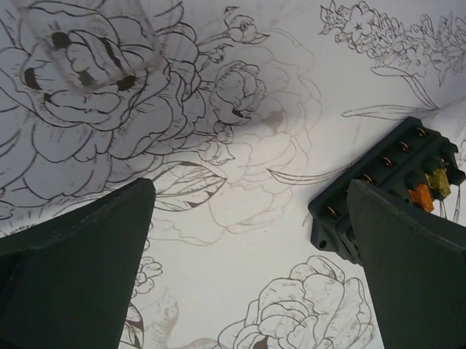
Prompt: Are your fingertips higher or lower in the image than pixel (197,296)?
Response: higher

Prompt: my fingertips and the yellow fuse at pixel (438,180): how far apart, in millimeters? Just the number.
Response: 126

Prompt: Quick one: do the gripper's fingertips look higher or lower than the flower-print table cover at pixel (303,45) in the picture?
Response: lower

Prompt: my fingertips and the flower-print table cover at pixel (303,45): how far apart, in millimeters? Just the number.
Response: 83

